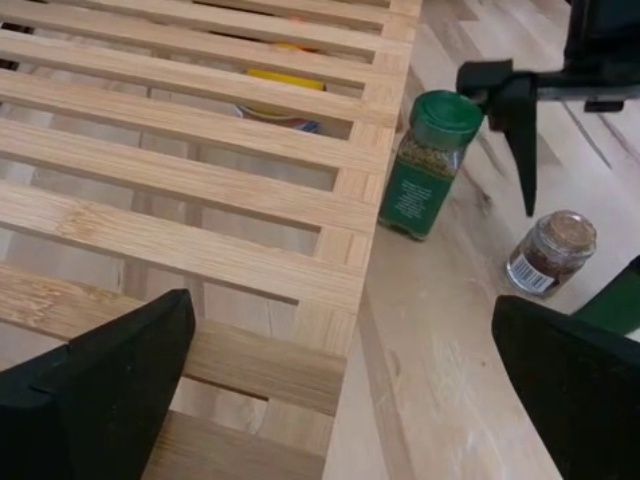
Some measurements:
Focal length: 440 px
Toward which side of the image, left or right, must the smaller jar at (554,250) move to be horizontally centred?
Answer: left
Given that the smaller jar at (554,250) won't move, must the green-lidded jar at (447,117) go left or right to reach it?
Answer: right
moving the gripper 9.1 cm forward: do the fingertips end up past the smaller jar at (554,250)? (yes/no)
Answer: no
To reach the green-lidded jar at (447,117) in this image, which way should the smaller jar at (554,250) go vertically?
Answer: up
